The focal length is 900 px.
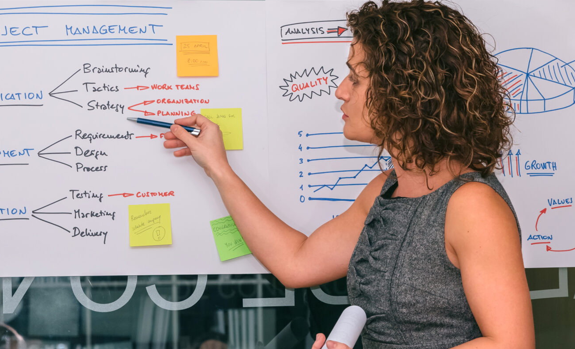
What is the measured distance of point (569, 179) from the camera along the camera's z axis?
2.13m

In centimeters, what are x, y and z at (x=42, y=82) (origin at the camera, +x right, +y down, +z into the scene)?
(-56, -21, 207)

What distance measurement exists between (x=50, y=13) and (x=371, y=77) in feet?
2.85

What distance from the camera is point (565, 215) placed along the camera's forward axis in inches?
83.4

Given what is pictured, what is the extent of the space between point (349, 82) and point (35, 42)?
2.58 ft

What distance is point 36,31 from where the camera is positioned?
2.08 meters

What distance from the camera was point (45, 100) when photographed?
207 cm

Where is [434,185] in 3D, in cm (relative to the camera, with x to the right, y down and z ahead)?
(26, 2, 159)

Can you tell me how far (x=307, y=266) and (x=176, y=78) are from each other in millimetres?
538

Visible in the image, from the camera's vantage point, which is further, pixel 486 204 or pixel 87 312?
pixel 87 312

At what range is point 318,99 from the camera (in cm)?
210

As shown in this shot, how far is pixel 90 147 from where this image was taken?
6.77ft

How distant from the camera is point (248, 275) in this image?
6.85 feet

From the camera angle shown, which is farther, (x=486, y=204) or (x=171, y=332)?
(x=171, y=332)

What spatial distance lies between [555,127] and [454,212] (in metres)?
0.76

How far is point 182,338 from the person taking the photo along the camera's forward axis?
208cm

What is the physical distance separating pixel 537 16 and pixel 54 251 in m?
1.27

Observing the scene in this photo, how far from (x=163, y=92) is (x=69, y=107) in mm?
215

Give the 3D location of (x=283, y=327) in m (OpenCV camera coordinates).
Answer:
(-0.01, 0.36, 2.09)

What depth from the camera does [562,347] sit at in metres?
2.13

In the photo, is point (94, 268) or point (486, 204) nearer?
point (486, 204)
